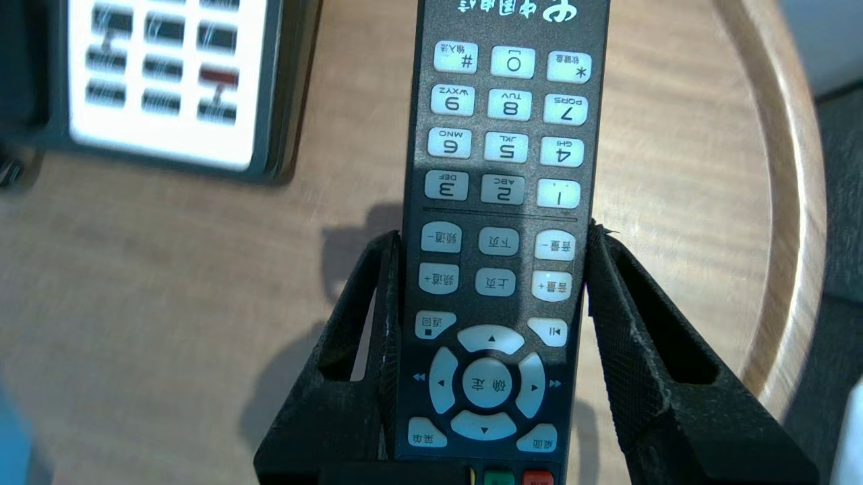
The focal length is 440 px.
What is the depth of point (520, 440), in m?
0.11
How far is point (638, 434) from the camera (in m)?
0.08
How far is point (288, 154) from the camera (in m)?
0.18
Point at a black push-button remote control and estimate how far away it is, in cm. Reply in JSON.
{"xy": [502, 147], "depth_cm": 10.8}
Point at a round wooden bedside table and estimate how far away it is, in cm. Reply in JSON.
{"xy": [783, 175], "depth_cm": 18.1}
